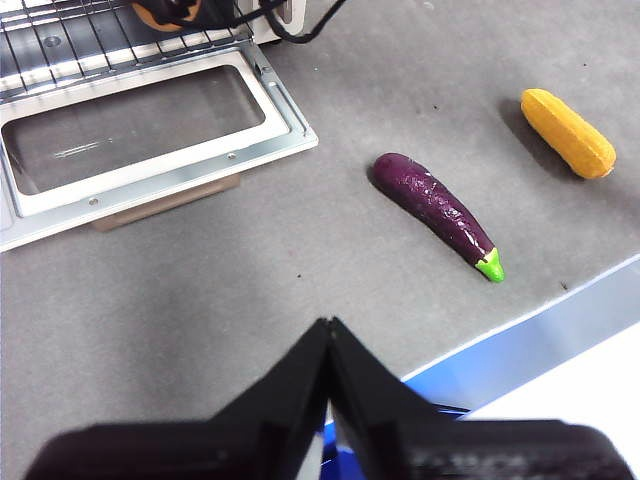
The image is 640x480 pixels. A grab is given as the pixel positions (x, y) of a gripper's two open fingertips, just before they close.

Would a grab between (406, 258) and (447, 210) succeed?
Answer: No

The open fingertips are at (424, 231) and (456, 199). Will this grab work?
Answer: Yes

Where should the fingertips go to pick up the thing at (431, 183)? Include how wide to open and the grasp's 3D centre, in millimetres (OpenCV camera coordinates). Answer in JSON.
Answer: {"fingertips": [[418, 237], [457, 190]], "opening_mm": 76, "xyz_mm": [114, -28, 467]}

